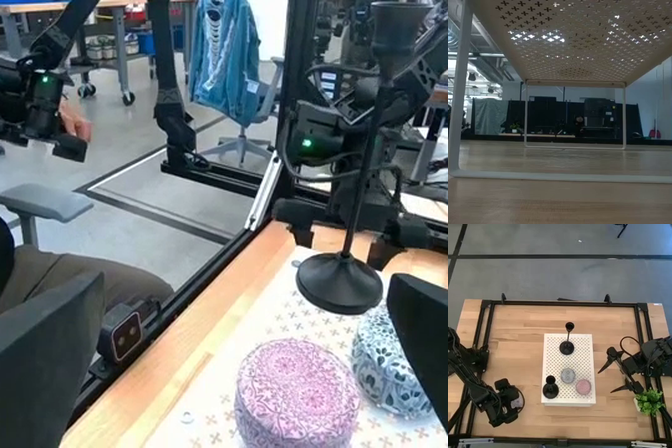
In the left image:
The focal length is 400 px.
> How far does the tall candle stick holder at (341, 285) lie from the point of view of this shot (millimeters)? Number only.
308
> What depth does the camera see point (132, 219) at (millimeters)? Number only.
2285
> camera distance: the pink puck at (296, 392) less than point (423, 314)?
No
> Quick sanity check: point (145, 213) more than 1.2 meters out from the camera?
Yes
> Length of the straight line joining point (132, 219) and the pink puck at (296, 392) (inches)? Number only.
85.2
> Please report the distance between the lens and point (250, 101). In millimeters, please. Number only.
2568
